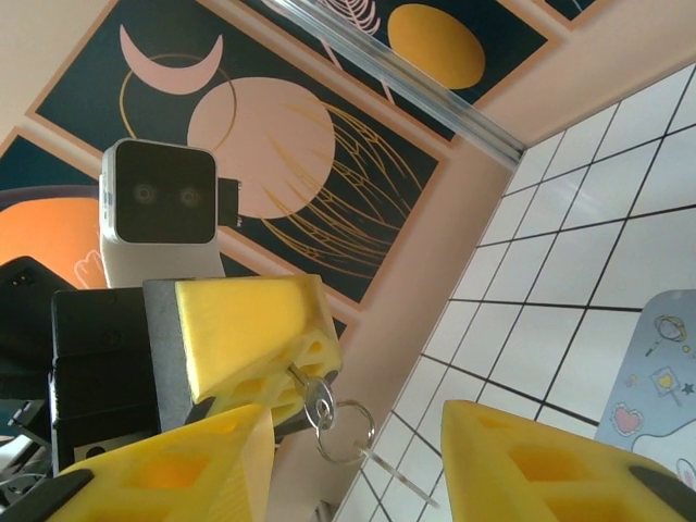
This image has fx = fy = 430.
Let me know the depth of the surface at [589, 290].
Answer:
415 millimeters
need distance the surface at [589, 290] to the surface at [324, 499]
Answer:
563 millimeters
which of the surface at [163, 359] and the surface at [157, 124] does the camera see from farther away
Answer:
The surface at [157, 124]
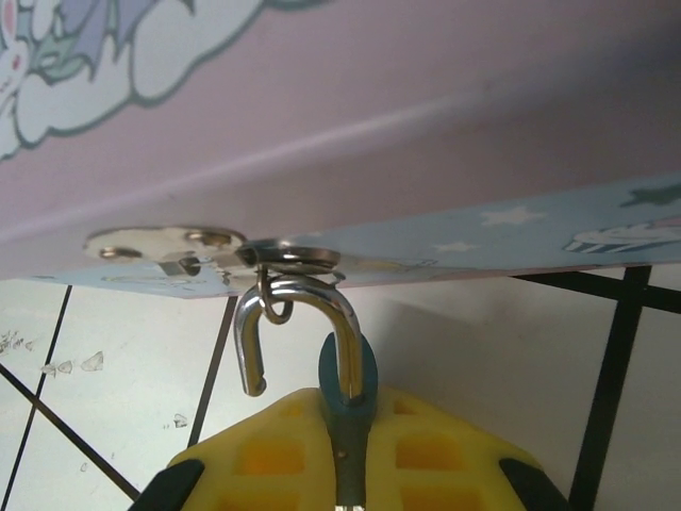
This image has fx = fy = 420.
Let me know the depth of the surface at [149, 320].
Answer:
151 millimeters
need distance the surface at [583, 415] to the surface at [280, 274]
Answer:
63 millimeters
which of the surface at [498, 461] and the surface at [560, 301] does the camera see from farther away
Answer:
The surface at [560, 301]
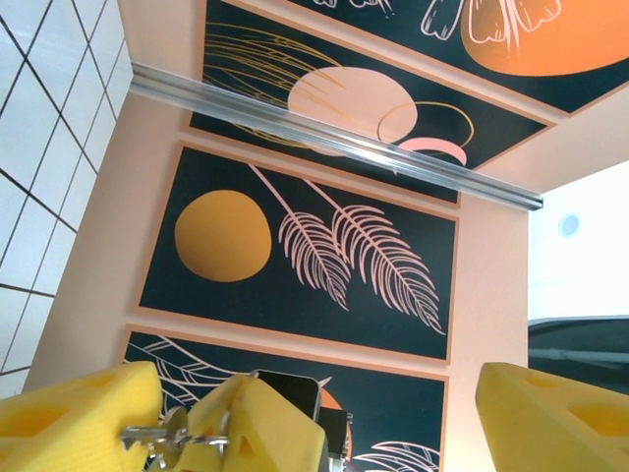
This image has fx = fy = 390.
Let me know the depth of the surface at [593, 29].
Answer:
492 millimeters
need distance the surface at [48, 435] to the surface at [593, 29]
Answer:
659 millimeters
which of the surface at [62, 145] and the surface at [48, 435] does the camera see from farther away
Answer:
The surface at [62, 145]
